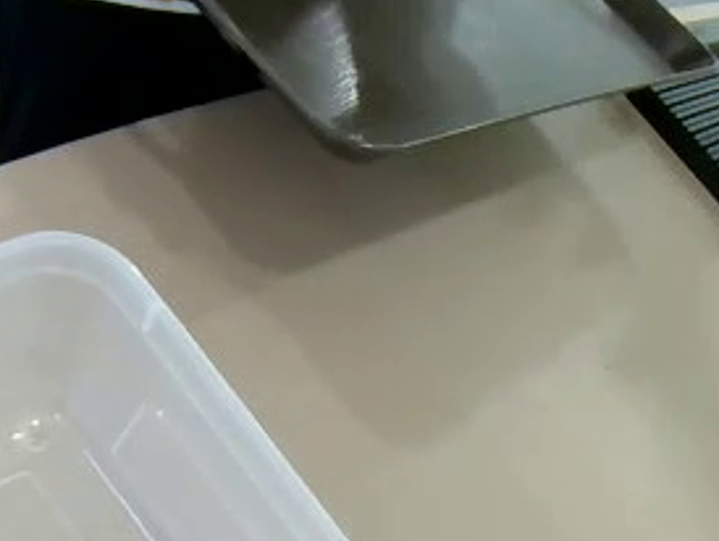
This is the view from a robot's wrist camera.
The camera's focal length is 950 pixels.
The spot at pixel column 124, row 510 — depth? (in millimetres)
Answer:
414
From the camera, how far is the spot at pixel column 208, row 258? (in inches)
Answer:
20.6
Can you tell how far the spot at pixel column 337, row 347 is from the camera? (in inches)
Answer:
20.4
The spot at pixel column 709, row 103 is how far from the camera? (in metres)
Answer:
0.822
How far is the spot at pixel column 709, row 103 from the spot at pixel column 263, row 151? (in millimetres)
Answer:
447
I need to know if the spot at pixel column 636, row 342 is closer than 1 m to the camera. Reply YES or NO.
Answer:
YES.
